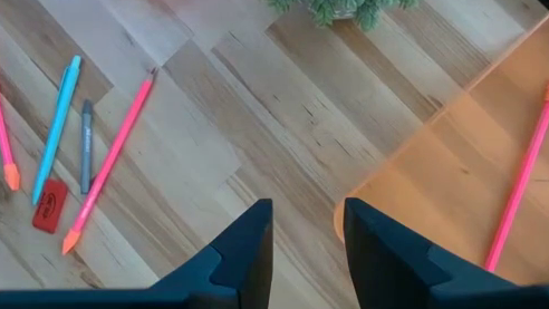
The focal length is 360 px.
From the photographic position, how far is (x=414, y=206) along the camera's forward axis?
1.013ft

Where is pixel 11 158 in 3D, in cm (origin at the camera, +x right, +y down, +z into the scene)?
(-25.1, 0.4, 34.5)

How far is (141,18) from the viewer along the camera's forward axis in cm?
34.0

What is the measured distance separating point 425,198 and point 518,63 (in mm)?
138

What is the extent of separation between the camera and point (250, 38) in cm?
32.8

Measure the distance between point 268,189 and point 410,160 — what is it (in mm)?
126

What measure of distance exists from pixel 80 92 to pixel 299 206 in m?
0.233

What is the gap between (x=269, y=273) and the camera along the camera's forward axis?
9.4cm

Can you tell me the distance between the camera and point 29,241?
1.128 ft

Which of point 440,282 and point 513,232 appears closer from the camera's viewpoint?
point 440,282

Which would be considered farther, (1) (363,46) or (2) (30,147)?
(2) (30,147)

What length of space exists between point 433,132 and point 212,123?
19.4cm

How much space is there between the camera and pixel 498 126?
30.2 cm

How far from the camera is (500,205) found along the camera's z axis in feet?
0.987

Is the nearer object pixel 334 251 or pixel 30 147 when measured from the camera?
pixel 334 251

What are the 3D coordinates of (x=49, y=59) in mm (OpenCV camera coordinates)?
(-217, -92, 348)

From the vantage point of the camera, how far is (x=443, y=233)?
30.6cm
